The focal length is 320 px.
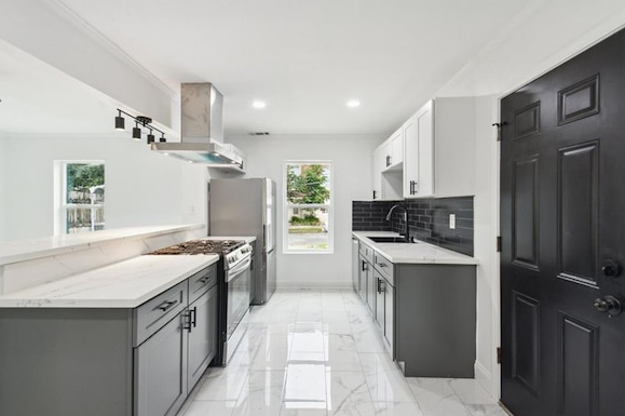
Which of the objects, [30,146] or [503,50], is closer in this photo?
[503,50]

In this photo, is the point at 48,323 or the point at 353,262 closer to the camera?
the point at 48,323

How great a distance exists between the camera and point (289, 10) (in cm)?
183

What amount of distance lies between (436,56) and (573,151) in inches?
52.6

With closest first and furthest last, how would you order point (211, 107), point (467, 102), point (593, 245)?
point (593, 245) → point (467, 102) → point (211, 107)

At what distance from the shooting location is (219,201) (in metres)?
4.41

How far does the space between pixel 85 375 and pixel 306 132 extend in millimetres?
4097

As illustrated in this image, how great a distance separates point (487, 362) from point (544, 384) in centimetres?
60

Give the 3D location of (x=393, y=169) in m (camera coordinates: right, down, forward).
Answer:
(1.04, -0.50, 4.07)

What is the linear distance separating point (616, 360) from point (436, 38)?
202 cm

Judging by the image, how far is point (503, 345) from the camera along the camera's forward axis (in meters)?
2.15

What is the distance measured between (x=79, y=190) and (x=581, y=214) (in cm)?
641

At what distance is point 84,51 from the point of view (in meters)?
2.09

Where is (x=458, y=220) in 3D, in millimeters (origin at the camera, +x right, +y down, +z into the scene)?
(1297, 113, 2825)

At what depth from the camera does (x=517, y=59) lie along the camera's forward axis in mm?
1945

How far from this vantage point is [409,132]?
310cm

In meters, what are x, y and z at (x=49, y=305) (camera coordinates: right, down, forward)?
(-1.21, 0.45, 1.49)

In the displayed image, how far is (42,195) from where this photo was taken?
5196mm

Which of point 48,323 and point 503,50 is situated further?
point 503,50

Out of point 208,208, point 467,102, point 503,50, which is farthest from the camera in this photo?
point 208,208

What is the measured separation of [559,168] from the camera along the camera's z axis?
5.22ft

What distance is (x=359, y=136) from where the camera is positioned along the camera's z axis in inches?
204

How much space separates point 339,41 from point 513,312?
2139 millimetres
